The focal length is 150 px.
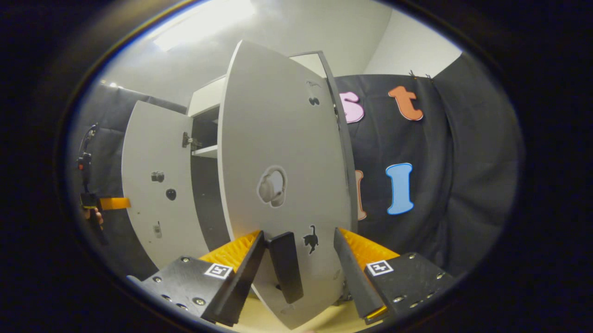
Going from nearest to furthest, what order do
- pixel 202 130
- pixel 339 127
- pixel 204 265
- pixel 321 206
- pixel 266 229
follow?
pixel 204 265
pixel 266 229
pixel 321 206
pixel 339 127
pixel 202 130

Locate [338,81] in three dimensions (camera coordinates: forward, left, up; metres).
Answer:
(0.827, -0.284, 0.695)

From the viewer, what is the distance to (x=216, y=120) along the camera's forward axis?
548 millimetres

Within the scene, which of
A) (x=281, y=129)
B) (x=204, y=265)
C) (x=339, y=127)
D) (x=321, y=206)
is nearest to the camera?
(x=204, y=265)

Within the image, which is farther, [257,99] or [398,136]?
[398,136]

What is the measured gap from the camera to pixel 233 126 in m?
0.141

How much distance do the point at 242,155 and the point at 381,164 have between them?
29.74 inches

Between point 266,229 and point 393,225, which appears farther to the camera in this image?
point 393,225

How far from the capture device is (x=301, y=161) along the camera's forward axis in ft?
0.706

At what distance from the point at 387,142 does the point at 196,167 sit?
90.9 cm

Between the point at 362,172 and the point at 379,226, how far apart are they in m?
0.370

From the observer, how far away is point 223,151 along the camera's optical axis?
0.431 ft

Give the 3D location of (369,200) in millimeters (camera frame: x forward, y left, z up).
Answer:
(733, -396, -186)

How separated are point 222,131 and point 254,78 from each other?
4.24 inches

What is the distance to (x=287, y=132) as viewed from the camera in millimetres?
201

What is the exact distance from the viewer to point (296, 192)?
199 millimetres

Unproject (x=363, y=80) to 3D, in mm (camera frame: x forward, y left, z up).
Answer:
(749, -445, 680)

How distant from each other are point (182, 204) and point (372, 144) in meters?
0.917

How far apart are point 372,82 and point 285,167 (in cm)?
98.1

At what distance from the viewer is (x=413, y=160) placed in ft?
2.007

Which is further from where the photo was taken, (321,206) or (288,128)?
(321,206)

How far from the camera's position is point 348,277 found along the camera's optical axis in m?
0.078

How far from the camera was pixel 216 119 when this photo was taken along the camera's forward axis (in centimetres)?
54.4
